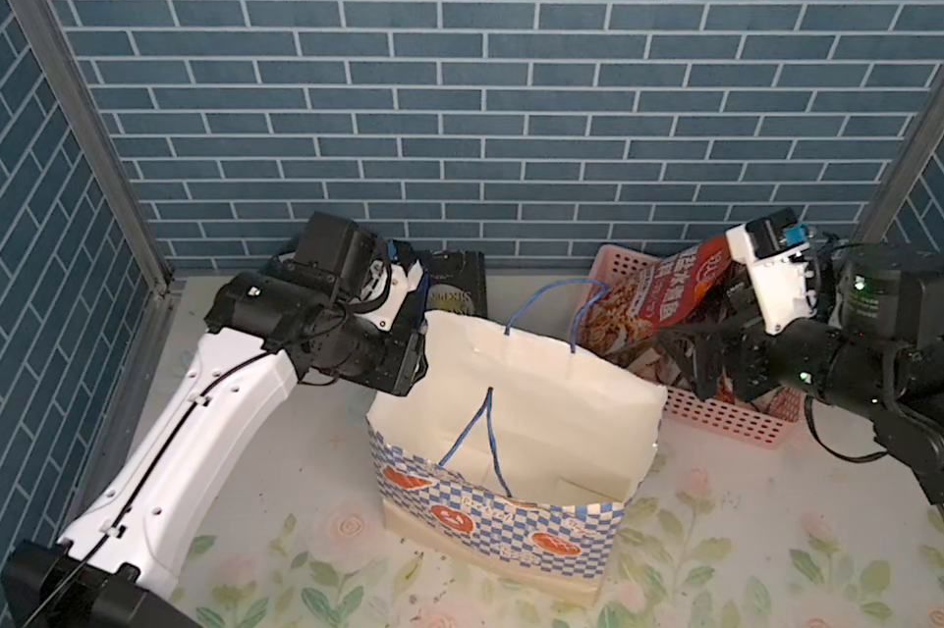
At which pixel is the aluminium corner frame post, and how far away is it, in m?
(51, 24), 0.920 m
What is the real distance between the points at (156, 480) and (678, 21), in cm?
83.4
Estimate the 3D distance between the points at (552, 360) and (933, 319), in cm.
39.4
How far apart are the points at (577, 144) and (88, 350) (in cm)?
78.2
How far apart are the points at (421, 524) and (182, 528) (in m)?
0.435
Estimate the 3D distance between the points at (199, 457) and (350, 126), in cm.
70.5
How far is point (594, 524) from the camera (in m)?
0.690
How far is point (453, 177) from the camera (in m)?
1.127
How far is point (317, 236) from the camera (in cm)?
60.3
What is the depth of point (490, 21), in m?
0.943
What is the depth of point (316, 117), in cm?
104.4
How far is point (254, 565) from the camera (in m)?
0.908
